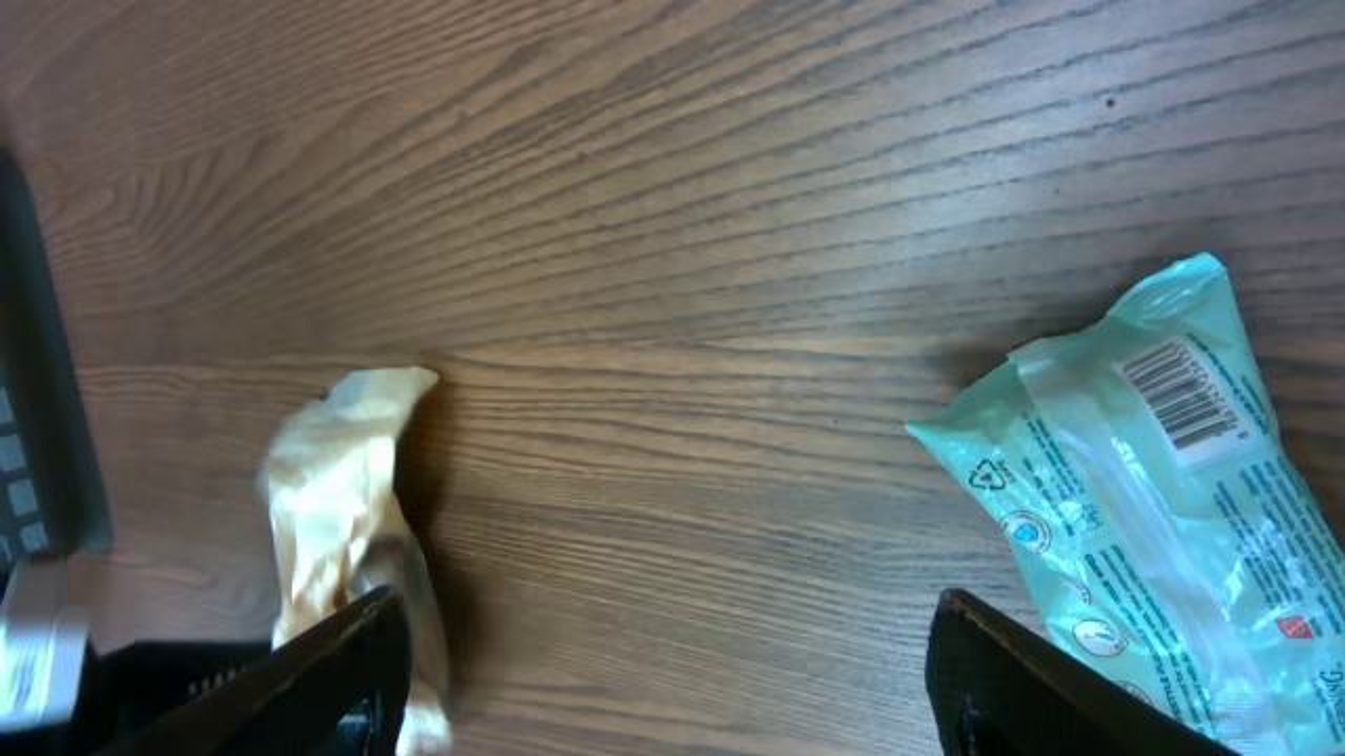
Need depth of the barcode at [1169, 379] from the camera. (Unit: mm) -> ~162 mm
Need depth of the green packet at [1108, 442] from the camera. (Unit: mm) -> ~169 mm
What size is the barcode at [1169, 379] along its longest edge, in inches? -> ~0.9 in
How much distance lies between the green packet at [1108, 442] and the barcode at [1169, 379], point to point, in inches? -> ~0.8 in
